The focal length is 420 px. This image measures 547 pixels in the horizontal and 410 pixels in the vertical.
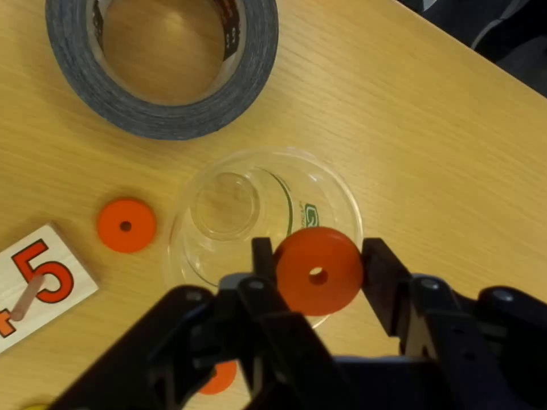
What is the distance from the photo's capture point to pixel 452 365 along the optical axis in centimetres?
8.8

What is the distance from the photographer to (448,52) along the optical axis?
1.052 ft

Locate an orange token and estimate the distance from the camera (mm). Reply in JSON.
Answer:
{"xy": [318, 279], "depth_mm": 168}

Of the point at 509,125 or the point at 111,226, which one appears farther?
the point at 509,125

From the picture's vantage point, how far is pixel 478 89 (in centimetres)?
33.4

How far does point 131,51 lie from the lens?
25.7 cm

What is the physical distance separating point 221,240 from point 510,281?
0.847 feet

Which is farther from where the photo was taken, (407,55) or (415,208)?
(415,208)

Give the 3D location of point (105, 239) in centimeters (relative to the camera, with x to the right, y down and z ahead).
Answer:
(-10.9, 2.2, 26.4)

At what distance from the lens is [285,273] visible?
0.166 meters

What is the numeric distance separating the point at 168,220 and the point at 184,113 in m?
0.086

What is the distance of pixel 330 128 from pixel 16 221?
8.66 inches

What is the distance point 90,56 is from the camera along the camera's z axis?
0.687 feet

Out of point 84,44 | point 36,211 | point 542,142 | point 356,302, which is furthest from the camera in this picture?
point 542,142

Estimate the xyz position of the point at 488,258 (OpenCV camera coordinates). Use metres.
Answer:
(0.180, 0.045, 0.366)

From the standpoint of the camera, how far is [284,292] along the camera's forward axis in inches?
6.59

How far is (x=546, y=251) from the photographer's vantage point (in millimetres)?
383

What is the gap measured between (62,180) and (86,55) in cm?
8.8
